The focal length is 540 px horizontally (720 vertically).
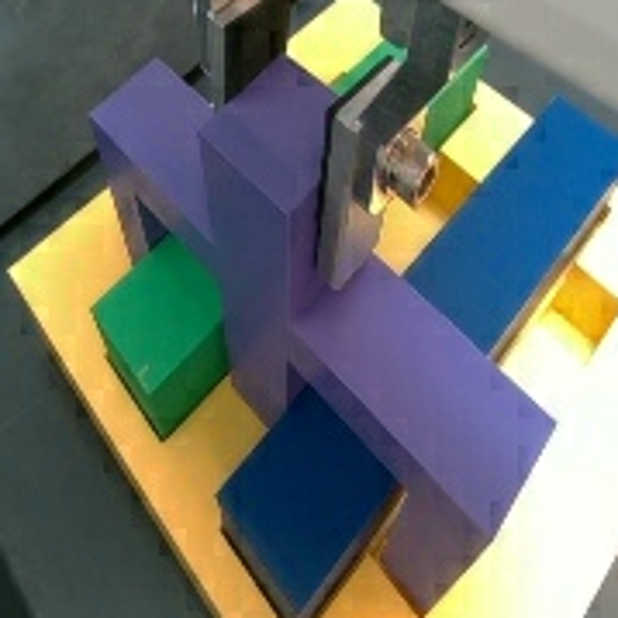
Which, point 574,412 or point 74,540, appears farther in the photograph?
point 74,540

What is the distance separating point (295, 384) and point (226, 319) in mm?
29

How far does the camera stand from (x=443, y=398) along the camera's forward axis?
0.140 meters

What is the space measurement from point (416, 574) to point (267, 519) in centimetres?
4.9

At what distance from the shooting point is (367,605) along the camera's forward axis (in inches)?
7.08

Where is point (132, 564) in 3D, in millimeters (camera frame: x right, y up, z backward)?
(-77, -84, -230)

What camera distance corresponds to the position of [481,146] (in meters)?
0.273

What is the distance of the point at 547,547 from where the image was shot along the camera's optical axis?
7.48 inches

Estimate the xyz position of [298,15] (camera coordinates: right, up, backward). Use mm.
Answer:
(-8, 166, -407)

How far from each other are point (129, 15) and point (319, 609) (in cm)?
29.2

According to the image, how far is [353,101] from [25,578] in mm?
212

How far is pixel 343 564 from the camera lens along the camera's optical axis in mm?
169

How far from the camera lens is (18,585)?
0.224 metres

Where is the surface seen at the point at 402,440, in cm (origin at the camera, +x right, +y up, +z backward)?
(2.3, -2.4, -13.5)

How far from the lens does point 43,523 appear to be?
23.6 cm

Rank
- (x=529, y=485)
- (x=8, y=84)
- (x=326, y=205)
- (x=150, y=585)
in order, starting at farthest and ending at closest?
(x=8, y=84) → (x=150, y=585) → (x=529, y=485) → (x=326, y=205)

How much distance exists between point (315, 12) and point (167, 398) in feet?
0.978

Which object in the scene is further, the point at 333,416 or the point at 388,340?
the point at 333,416

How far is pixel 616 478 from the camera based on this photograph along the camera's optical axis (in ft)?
0.663

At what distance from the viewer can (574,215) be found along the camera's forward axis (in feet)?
0.716

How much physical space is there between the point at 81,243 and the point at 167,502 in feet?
0.340

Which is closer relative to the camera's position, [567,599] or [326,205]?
[326,205]

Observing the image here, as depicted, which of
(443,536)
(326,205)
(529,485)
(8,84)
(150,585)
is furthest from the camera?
(8,84)
